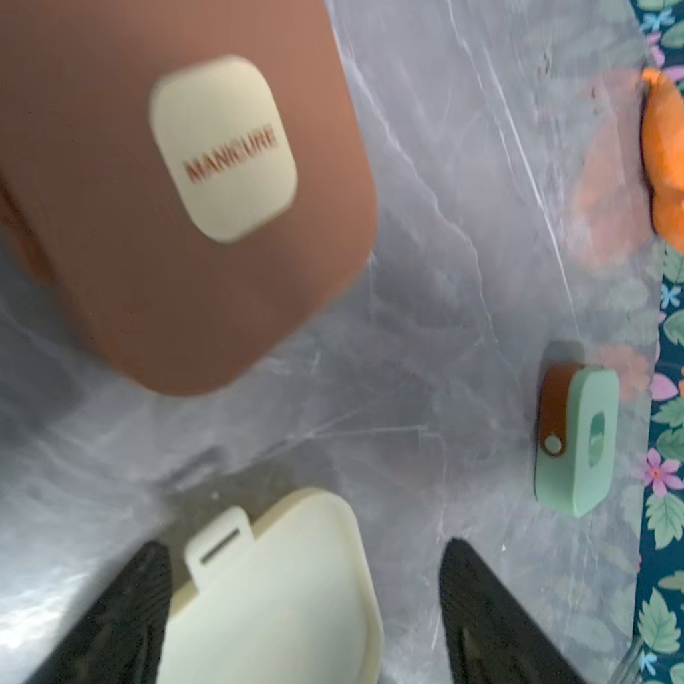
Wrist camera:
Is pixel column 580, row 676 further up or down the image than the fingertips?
down
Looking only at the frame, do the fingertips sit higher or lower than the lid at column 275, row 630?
higher
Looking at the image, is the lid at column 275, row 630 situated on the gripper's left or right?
left
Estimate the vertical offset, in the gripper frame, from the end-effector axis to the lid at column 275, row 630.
86 millimetres down
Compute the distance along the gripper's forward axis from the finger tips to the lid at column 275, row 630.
35 millimetres
